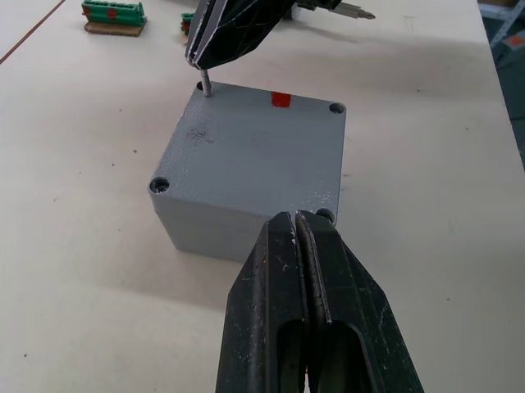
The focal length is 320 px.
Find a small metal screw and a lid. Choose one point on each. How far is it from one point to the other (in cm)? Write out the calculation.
Small metal screw: at (205, 83), depth ≈ 15.5 cm
Lid: at (253, 147), depth ≈ 14.1 cm
Offset in the image plane ≈ 4.1 cm
Depth offset = 15.5 - 14.1 = 1.4 cm
Straight-line distance = sqrt(offset in the image plane^2 + depth offset^2) = sqrt(4.1^2 + 1.4^2) = 4.3 cm
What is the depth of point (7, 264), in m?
0.16
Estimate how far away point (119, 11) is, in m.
0.26
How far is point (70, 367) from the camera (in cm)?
13.9
